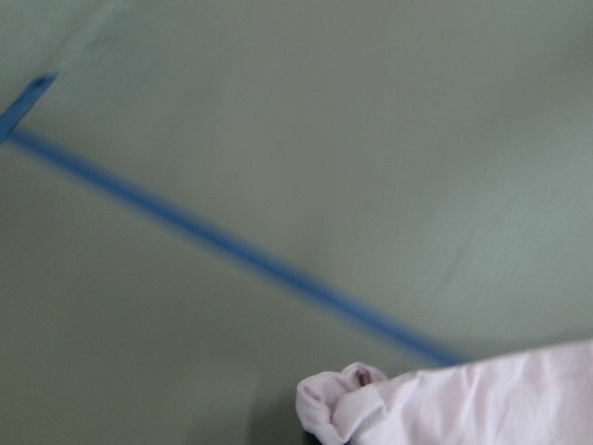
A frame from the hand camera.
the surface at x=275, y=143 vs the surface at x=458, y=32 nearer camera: The surface at x=275, y=143.
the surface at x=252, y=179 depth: 252 mm.
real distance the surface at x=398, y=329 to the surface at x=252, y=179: 118 mm.
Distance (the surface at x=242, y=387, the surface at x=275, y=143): 141 mm.
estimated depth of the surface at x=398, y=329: 236 mm.
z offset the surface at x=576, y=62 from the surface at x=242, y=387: 150 mm.
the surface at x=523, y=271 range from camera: 269 mm.
